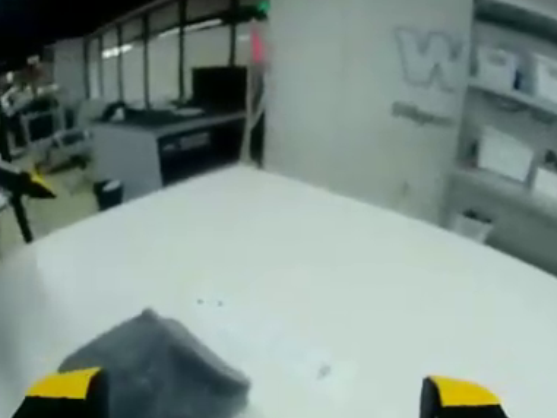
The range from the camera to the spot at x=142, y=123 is 2.22 m.
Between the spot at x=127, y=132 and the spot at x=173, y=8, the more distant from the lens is the spot at x=173, y=8.
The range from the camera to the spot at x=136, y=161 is 2.26 m.
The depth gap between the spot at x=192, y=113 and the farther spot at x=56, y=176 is 0.80 m.
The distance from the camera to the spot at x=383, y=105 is 2.32 m.
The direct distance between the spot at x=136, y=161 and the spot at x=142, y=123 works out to 0.31 m.
